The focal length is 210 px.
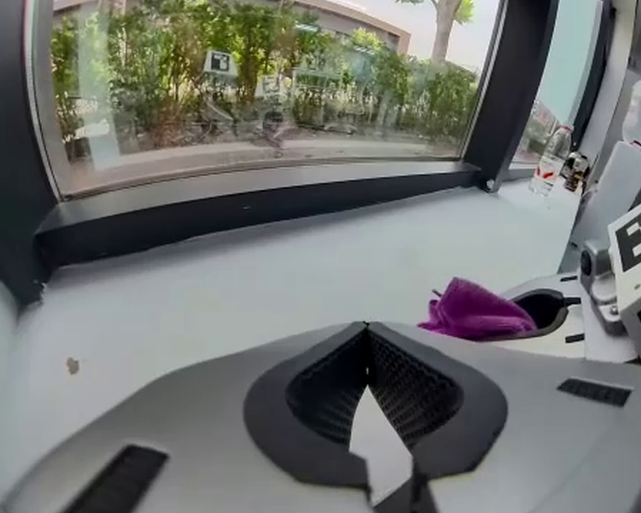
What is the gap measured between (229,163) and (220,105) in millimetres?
85

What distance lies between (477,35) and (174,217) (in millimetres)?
720

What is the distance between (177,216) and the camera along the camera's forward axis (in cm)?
23.0

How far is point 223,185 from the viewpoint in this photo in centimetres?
25.5

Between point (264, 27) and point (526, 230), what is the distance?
2.011ft

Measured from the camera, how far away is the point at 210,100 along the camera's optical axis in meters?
0.24

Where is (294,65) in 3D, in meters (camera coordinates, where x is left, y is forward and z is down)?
(0.050, 0.241, -0.272)

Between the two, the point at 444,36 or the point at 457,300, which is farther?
the point at 444,36

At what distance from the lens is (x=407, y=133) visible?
393mm

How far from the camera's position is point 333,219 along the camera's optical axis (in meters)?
0.32

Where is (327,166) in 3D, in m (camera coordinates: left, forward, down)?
(-0.008, 0.331, -0.146)

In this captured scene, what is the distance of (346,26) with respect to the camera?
21.7 cm

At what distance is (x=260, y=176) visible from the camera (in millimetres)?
281

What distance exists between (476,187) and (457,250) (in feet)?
1.14

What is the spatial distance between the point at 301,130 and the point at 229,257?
0.23 meters

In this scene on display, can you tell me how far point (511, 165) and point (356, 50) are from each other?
0.85 m

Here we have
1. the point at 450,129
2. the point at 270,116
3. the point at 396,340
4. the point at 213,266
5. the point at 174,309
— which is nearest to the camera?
the point at 396,340

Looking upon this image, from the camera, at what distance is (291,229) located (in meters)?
0.29

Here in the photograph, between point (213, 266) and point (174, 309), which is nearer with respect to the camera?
point (174, 309)

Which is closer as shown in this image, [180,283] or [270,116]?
[180,283]

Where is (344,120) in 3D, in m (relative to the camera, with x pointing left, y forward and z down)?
(-0.036, 0.327, -0.235)

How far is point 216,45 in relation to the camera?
192 millimetres

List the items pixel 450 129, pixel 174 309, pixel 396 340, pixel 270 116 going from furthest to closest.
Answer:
pixel 450 129, pixel 270 116, pixel 174 309, pixel 396 340
